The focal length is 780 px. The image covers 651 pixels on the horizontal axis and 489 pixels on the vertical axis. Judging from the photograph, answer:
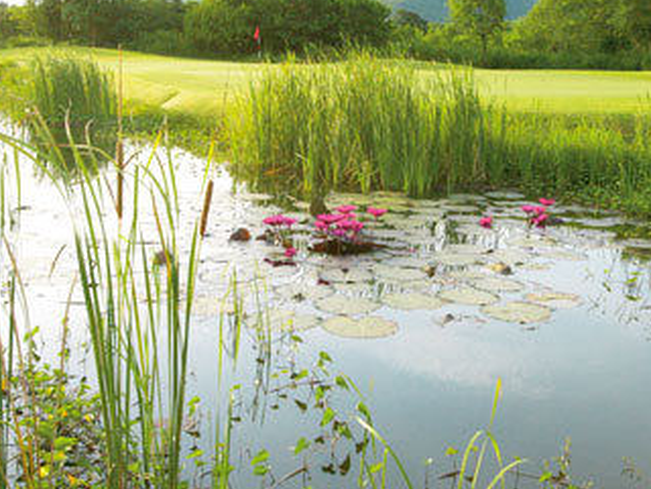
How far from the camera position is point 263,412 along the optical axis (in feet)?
8.46

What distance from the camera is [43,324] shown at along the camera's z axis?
10.9 ft

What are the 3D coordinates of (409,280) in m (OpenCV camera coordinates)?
(0.42, 0.17, 3.87)

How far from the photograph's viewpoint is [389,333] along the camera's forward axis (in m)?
3.18

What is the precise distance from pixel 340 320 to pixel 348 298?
310 mm

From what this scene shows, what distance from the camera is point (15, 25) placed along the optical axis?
3564cm

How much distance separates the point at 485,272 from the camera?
4033 mm

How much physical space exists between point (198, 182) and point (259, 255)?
2820 millimetres

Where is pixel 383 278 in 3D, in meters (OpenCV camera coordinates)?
(0.29, 0.17, 3.90)

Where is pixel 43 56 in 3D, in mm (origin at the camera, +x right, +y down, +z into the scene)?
(-4259, -2858, 11858)

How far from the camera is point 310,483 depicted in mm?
2173

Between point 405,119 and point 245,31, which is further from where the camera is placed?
point 245,31

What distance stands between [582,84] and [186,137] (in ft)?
23.2

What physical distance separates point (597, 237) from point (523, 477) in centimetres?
296

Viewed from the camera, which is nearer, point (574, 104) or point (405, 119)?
point (405, 119)

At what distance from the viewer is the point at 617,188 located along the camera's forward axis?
20.1 ft

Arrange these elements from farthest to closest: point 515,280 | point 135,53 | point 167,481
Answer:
point 135,53 > point 515,280 > point 167,481

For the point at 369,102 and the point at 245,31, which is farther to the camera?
the point at 245,31

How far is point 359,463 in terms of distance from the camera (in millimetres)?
2279

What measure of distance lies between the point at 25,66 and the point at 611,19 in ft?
89.8

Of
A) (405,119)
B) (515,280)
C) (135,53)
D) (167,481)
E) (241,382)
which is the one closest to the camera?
(167,481)

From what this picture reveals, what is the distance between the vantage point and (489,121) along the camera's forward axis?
668cm

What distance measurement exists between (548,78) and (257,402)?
13.0 meters
